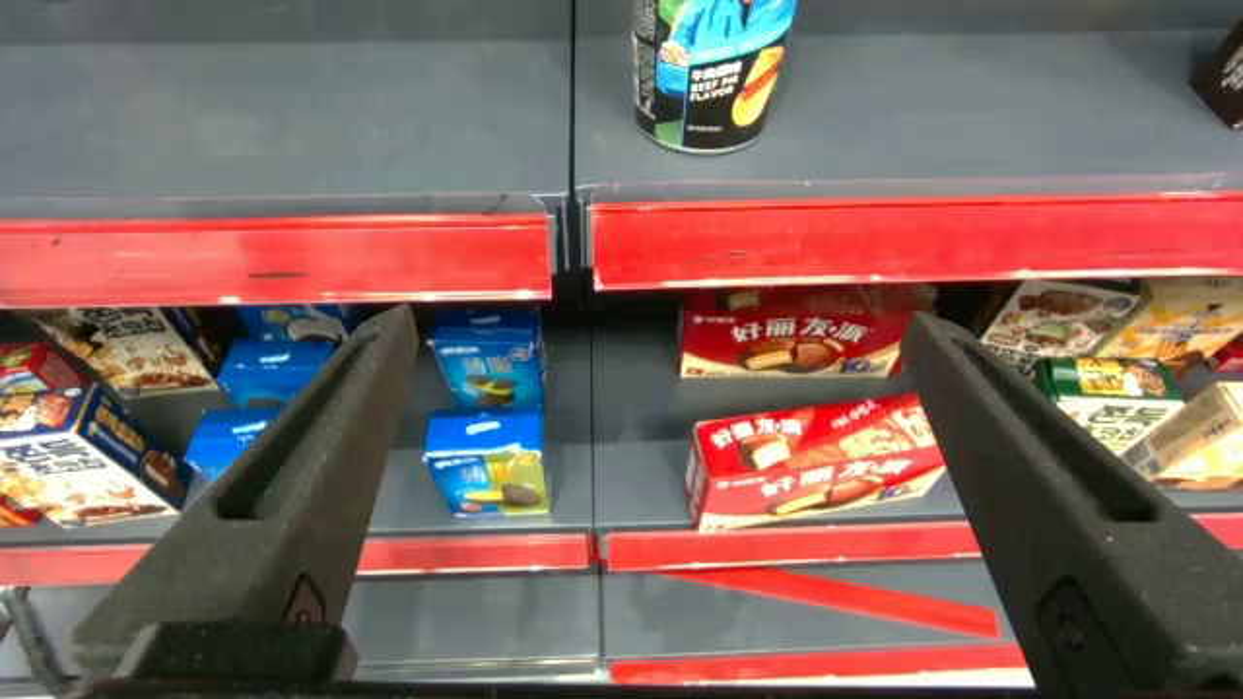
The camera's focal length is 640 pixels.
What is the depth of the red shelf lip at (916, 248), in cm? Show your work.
Actual size ≈ 4.0 cm
Edge pixels: (915, 198), (917, 280)
Size in the image = √((917 - 915)² + (280 - 198)²) = 82 px
Depth = focal length · actual size / size in the image = 640 · 4.0 / 82 = 31.2 cm
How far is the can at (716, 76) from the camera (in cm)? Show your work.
Actual size ≈ 6.6 cm
Edge pixels: (634, 76), (777, 76)
Size in the image = 777 - 634 = 143 px
Depth = focal length · actual size / size in the image = 640 · 6.6 / 143 = 29.5 cm
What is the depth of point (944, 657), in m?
0.854
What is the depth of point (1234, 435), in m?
0.535
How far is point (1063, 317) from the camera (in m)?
0.599
